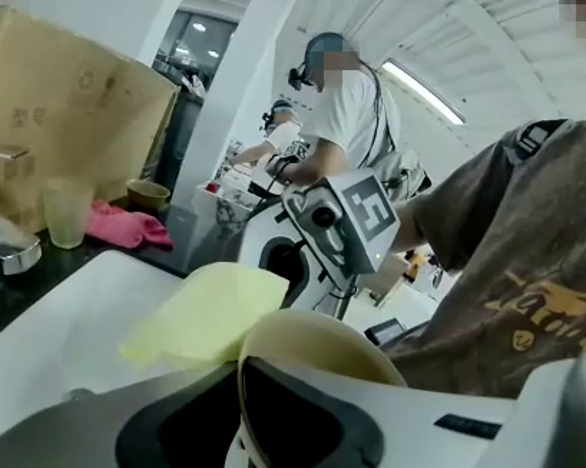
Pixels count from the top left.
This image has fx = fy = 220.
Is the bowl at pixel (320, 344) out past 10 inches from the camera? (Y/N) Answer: N
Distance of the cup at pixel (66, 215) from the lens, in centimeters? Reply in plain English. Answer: The cup at pixel (66, 215) lies at roughly 20.8 centimeters from the camera.
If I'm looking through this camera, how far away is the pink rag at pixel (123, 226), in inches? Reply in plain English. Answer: The pink rag at pixel (123, 226) sits 11.8 inches from the camera.
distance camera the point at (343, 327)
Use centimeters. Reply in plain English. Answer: From the viewpoint of this photo, the point at (343, 327) is 14.8 centimeters away.
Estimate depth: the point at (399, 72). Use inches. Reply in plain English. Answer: The z-distance from the camera to the point at (399, 72) is 76.4 inches.
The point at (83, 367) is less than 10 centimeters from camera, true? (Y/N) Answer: N
